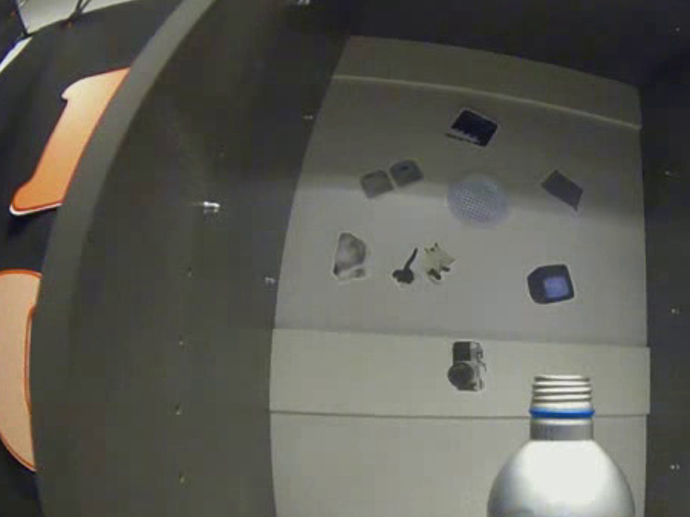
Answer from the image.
the surface at (490,14) z-depth (cm): 46.0
range to the surface at (263,357) (cm): 40.5
the surface at (623,514) depth (cm): 14.4
lens-to-surface at (204,445) distance (cm): 24.7
measured depth of the surface at (239,418) (cm): 32.1
the surface at (263,493) z distance from camera (cm): 36.0
